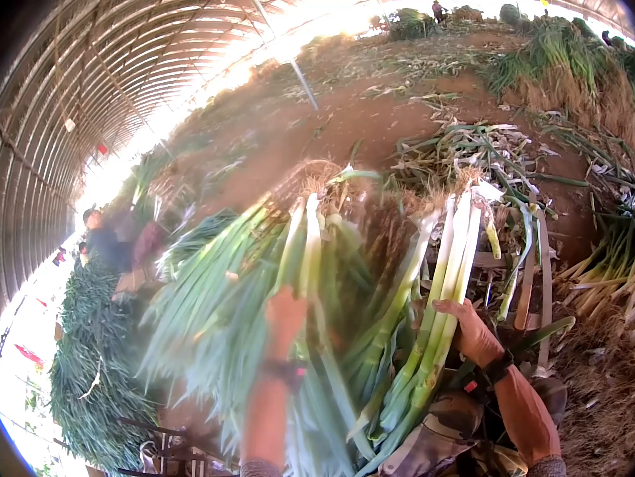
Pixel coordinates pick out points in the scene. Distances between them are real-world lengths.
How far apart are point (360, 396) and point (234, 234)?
53.1cm

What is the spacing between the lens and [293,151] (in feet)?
6.347

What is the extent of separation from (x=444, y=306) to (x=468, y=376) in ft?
0.491

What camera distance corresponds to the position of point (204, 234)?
64.81 inches

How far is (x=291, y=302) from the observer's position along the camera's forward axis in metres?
0.462

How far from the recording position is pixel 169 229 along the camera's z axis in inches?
87.34

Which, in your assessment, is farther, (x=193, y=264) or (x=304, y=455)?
(x=193, y=264)

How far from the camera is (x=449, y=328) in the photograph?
34.7cm

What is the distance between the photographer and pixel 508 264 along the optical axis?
513 millimetres

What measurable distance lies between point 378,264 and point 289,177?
405 millimetres

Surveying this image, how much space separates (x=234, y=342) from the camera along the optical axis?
57.2cm

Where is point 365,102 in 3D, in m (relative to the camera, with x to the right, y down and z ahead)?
(0.422, -1.249, 1.973)

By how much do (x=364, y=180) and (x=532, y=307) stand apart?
753mm

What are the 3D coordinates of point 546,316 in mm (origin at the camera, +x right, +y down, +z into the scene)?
(561, 187, 376)

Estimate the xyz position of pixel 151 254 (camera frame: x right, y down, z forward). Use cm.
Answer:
(-154.8, 12.9, 188.8)

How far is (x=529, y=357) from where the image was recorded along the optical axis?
0.506 m

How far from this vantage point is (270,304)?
438mm

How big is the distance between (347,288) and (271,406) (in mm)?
392

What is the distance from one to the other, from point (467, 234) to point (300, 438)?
0.546 meters
